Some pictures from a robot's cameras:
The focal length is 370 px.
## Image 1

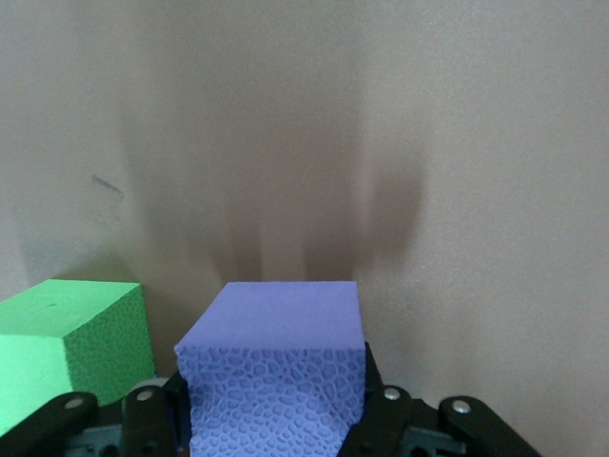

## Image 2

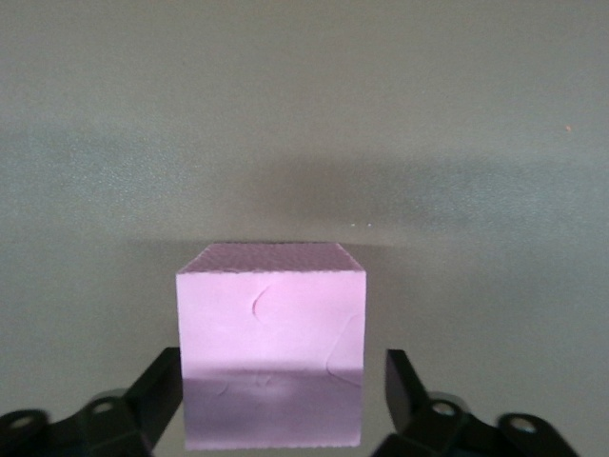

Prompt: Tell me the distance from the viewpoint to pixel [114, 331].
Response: About 177 mm.

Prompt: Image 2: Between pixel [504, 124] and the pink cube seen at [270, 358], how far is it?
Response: About 150 mm.

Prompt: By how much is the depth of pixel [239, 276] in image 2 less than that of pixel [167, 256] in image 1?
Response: 86 mm.

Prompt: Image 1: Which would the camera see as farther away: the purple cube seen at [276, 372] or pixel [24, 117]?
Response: Pixel [24, 117].

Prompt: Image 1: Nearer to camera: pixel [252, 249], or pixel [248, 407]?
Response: Pixel [248, 407].

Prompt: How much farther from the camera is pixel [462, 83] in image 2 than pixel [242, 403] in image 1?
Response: 51 mm.

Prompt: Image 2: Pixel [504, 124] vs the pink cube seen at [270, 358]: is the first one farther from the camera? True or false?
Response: True.

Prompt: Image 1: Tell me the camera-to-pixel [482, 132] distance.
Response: About 163 mm.

